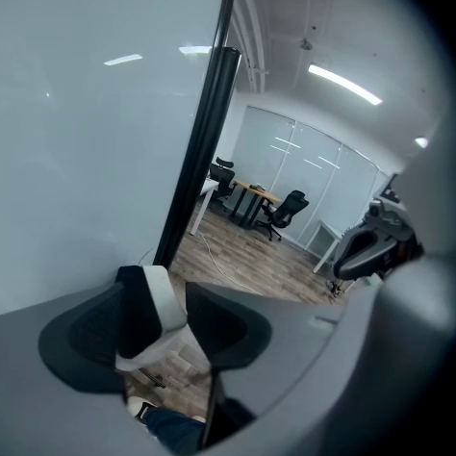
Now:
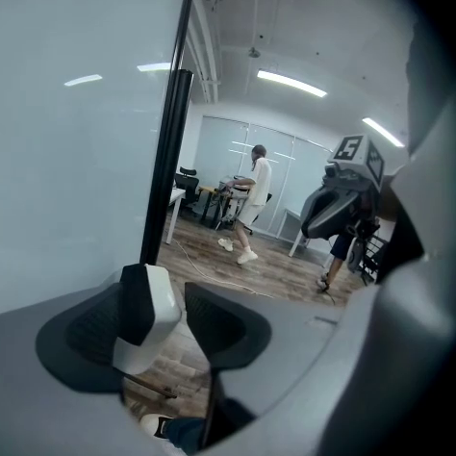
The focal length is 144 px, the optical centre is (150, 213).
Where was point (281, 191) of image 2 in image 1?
[319, 201]
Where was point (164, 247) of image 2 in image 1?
[188, 238]
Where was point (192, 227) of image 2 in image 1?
[220, 222]
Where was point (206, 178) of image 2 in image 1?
[242, 172]
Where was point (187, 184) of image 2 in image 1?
[221, 176]
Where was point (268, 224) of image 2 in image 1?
[299, 233]
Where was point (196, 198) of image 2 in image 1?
[229, 192]
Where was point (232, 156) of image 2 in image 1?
[274, 153]
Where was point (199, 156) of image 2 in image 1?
[238, 148]
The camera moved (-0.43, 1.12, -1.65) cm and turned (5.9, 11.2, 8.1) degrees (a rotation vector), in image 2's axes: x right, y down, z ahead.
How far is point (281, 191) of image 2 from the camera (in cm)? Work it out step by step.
Same point in image 1: (319, 201)
Lens distortion: too large to triangulate
Depth ≈ 273.0 cm
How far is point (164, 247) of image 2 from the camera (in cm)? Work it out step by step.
Same point in image 1: (188, 238)
Lens distortion: small
Without the rotation = (188, 238) rotated by (-5.9, -11.2, -8.1) degrees = (164, 249)
Disparity in y = 249 − 247 = 2 px, too small to triangulate
Depth ≈ 193.8 cm
